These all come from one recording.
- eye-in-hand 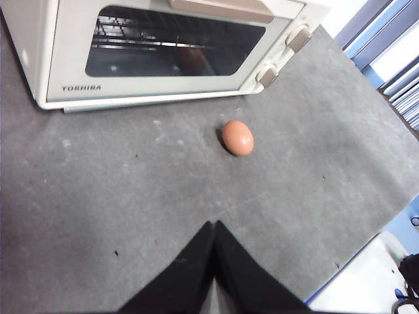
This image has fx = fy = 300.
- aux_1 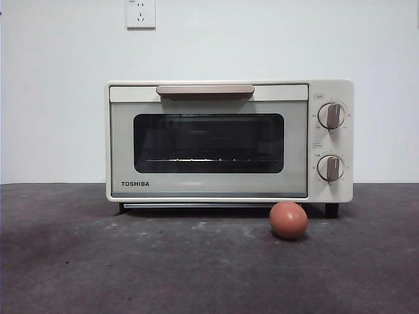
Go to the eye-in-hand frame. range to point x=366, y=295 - 44 cm
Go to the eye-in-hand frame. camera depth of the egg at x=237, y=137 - 45 cm
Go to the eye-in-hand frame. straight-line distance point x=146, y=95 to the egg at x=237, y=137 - 15 cm
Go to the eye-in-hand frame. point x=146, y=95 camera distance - 40 cm
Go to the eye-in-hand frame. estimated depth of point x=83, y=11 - 25 cm
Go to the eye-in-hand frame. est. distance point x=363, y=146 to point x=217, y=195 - 46 cm
